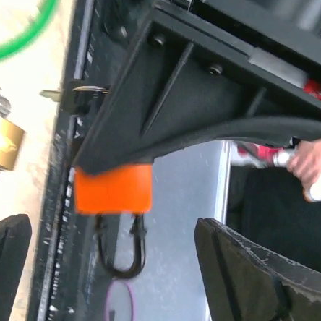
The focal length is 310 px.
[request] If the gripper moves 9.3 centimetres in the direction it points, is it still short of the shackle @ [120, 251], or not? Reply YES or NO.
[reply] YES
